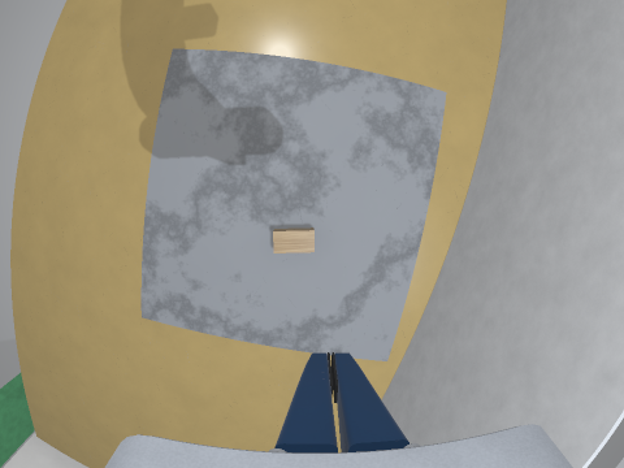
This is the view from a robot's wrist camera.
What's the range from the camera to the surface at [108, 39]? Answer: 36.0 cm
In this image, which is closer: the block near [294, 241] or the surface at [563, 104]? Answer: the block near [294, 241]
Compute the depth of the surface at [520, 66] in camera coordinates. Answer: 75.3 cm
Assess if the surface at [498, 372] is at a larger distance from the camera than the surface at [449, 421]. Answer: no
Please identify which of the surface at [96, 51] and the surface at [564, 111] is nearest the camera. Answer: the surface at [96, 51]
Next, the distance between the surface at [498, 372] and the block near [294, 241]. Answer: 55.3 cm
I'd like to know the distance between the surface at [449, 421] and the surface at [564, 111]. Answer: 80.6 cm
